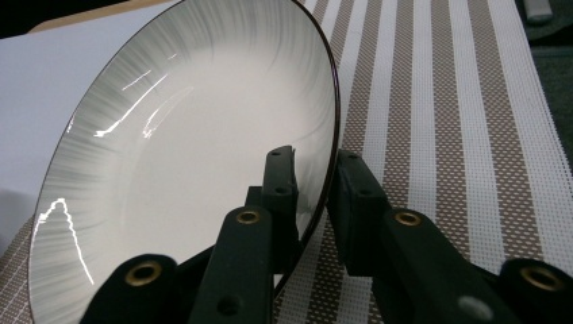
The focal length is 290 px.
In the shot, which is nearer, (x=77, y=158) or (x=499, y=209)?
(x=499, y=209)

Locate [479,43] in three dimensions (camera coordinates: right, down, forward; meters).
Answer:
(0.112, -0.069, 0.169)

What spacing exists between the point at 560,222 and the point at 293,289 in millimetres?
102

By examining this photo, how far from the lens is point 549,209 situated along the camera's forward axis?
10.9cm

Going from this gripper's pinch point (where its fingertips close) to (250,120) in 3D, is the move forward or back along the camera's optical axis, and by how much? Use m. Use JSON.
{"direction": "forward", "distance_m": 0.040}

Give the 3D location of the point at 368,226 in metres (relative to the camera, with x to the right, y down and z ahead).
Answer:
(0.020, 0.016, 0.072)

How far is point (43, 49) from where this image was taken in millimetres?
427

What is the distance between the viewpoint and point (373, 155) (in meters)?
0.145

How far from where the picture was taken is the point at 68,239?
15.9cm

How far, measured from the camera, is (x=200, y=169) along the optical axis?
16.2 centimetres

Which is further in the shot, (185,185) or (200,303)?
(185,185)

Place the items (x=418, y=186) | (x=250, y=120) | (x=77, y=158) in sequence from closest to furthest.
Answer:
(x=418, y=186), (x=250, y=120), (x=77, y=158)

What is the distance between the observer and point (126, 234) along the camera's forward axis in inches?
6.50

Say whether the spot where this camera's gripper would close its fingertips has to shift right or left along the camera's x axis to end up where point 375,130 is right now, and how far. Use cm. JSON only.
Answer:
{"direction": "right", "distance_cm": 3.8}

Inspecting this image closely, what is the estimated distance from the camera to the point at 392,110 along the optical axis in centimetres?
15.9

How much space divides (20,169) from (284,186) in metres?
0.279

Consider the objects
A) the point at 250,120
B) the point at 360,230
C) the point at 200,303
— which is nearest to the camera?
the point at 200,303

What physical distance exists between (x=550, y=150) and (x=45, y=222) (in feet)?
0.823

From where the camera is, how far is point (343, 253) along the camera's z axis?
0.253 feet

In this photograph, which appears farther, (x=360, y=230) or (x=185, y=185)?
(x=185, y=185)

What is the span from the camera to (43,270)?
5.48 inches

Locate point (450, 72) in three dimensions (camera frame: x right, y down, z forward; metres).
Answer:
(0.092, -0.050, 0.162)

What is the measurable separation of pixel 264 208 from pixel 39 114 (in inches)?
13.42

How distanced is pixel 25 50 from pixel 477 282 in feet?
2.028

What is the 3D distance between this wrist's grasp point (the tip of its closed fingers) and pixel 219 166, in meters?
0.063

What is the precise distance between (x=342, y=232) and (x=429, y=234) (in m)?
0.023

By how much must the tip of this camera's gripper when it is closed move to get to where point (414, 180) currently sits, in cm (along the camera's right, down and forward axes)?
(4.9, 0.2, 1.9)
